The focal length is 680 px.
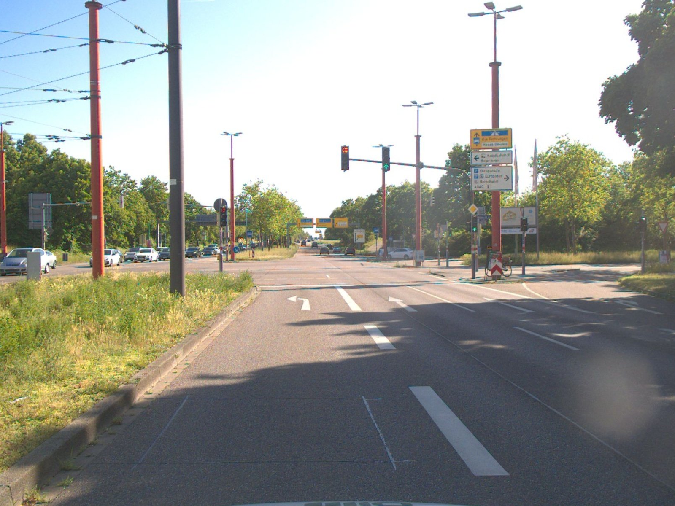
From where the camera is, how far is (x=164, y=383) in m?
7.66

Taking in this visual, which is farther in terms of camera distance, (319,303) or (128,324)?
(319,303)

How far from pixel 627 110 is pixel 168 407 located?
21.6 m

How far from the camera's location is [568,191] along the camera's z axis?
60.8m

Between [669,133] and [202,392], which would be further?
[669,133]

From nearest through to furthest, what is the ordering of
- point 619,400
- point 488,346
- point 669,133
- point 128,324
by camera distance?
point 619,400 < point 128,324 < point 488,346 < point 669,133

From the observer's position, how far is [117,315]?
11014 mm

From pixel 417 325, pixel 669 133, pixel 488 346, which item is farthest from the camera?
pixel 669 133

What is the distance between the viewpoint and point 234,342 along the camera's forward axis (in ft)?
36.0

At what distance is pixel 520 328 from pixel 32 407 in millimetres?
9860

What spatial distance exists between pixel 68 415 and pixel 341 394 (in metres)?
2.78

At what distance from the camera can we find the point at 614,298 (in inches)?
856

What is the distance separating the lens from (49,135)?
23994mm

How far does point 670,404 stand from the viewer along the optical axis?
6980 millimetres

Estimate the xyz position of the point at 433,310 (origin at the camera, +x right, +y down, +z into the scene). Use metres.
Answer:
(2.39, 1.36, 17.11)

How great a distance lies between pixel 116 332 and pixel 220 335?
2260 mm

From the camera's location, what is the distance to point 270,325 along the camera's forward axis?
43.8 ft

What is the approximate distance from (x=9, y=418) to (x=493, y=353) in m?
6.78

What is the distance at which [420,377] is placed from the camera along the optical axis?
27.2 ft

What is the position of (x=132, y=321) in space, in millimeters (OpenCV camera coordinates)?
(-3001, 963, 9915)

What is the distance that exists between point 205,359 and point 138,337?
110cm

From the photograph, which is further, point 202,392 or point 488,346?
point 488,346

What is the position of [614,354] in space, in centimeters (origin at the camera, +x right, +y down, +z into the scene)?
(408, 142, 1014)
